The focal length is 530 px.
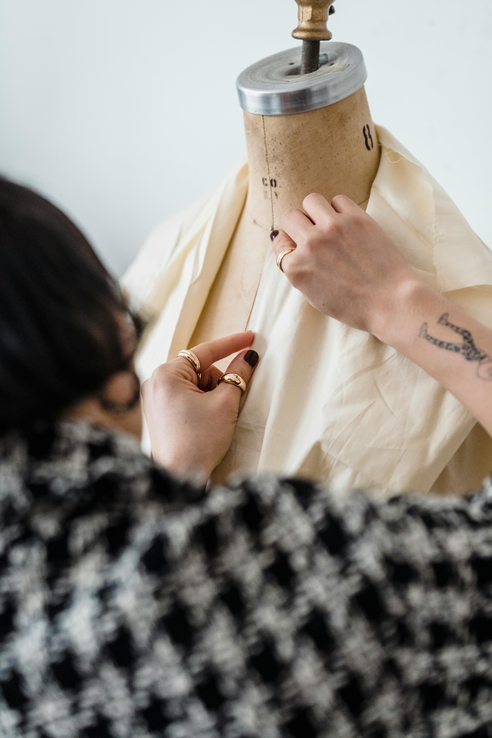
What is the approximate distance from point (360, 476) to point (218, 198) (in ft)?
1.58

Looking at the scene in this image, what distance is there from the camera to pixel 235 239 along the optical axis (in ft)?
2.69

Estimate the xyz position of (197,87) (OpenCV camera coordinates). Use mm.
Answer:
(-116, -671, 1267)

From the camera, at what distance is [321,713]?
339 mm

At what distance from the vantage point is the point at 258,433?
674 mm

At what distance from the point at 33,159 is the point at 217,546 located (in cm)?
147

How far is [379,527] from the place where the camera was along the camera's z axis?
1.14 ft

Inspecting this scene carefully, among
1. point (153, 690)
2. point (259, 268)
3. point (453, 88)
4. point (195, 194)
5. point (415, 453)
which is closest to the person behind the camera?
point (153, 690)

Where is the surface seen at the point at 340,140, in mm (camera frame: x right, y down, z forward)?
(115, -278, 646)

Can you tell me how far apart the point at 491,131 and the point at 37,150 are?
3.76ft

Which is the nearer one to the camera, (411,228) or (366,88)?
(411,228)

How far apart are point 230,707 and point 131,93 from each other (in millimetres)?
1359

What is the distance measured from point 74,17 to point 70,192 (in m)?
0.45

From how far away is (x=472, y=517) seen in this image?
390 millimetres

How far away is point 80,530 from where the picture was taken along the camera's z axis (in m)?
0.33

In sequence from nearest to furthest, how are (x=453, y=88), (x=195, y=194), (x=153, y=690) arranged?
1. (x=153, y=690)
2. (x=453, y=88)
3. (x=195, y=194)

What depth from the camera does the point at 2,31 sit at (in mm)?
1271

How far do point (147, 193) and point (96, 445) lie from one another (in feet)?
4.20

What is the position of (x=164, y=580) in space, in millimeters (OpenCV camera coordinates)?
(-49, 126, 317)

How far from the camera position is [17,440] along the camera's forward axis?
1.07 feet

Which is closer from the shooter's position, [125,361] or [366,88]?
[125,361]

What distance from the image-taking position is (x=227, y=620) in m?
0.33

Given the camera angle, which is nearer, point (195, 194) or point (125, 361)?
point (125, 361)
